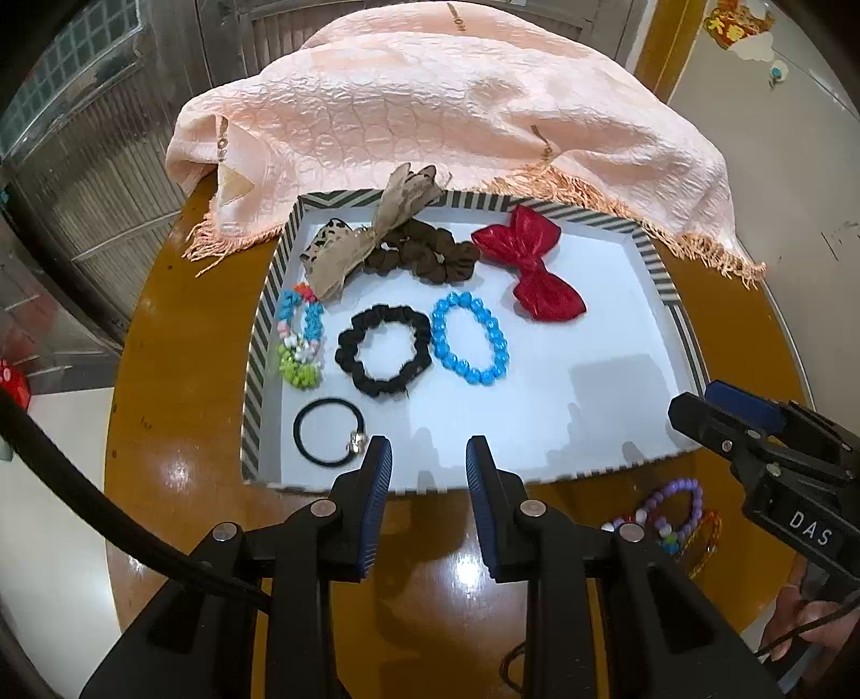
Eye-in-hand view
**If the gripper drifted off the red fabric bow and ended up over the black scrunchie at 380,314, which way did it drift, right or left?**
Left.

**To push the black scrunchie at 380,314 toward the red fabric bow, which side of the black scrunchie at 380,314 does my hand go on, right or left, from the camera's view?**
Left.

